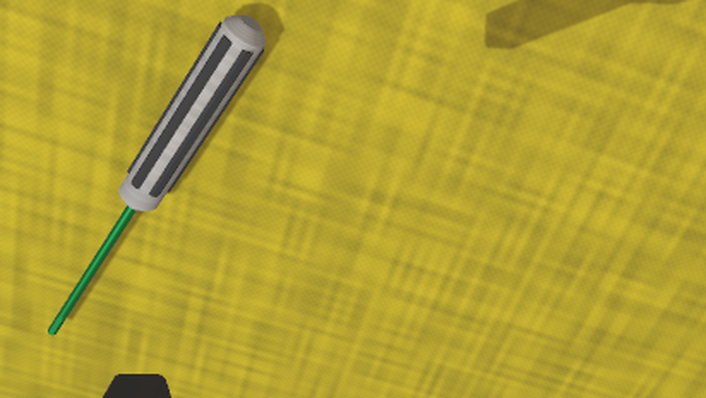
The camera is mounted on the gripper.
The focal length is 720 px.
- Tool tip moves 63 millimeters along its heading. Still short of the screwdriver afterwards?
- yes
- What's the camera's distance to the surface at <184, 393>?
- 273 millimeters
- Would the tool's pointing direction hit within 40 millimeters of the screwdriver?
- no
